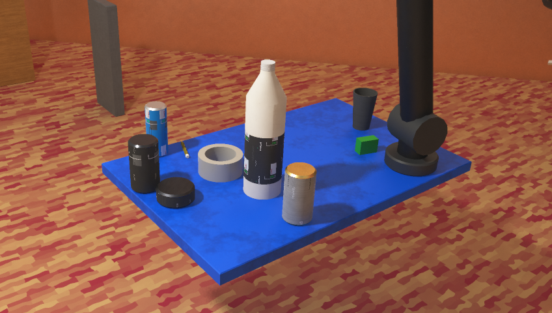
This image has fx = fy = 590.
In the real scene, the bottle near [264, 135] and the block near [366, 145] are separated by 0.39 m, point to point.
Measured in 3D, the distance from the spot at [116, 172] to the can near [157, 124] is 0.15 m.
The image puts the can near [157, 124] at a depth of 1.44 m.
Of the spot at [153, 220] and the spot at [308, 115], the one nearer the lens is the spot at [153, 220].
